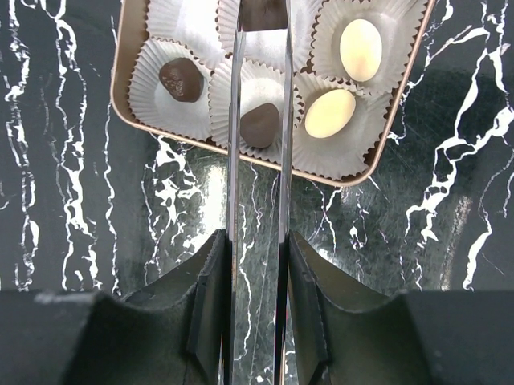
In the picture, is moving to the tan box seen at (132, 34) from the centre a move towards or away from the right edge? away from
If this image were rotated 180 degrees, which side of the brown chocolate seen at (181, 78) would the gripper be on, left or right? left
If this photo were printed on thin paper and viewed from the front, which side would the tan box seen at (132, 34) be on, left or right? left
